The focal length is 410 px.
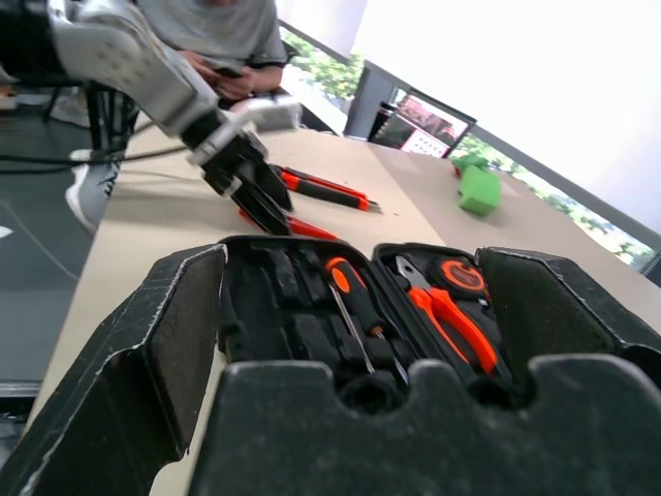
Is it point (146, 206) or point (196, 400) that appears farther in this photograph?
point (146, 206)

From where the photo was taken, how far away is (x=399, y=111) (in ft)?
3.68

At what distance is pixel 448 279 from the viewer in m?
0.39

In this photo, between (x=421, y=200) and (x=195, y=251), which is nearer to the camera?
(x=195, y=251)

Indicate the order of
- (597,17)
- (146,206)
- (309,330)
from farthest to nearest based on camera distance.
(597,17)
(146,206)
(309,330)

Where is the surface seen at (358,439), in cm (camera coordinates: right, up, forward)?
(0.4, -2.1, 4.3)

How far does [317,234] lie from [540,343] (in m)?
0.36

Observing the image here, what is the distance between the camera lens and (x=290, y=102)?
1.257 ft

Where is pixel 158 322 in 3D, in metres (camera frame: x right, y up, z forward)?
(-0.025, -0.012, 0.062)

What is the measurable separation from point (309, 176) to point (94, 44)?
26.9cm

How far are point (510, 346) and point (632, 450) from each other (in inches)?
1.89

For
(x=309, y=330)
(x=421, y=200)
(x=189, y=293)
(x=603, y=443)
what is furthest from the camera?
(x=421, y=200)

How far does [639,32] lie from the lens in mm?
754

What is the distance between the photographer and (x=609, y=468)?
40 mm

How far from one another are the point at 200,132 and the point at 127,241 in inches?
4.59

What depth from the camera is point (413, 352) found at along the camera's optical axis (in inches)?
11.68

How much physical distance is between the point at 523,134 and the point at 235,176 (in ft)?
2.59

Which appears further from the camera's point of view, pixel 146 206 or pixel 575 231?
pixel 575 231

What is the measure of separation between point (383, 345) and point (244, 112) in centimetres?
24.1

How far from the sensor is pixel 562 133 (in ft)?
2.82

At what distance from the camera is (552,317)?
73 mm

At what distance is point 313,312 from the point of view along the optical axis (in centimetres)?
31.5

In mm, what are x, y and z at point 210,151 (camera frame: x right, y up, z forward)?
(-103, 85, 369)
